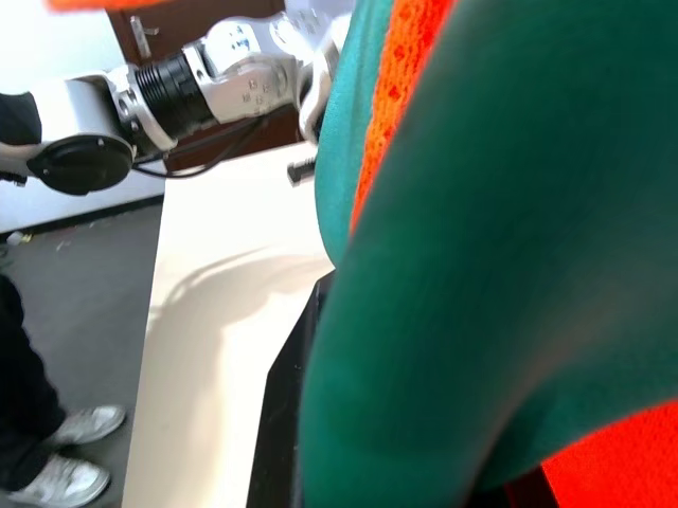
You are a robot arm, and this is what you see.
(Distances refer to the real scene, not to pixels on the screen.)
The direct distance between the point at (280,70) and the point at (246,53) works out to 2.6cm.
Measured point to point, the point at (665,95) and the point at (23,138) are 33.5cm apart.
Comparing the point at (215,58) and the point at (665,95), the smaller distance from the camera belongs to the point at (665,95).
The extra depth of the point at (23,138) over the point at (527,62) is 22.7cm.
The scene depth at the point at (280,70) is 30.0cm.
The point at (246,53) is at a depth of 28.8cm.
From the lens, the point at (565,248) is about 5.1cm away.
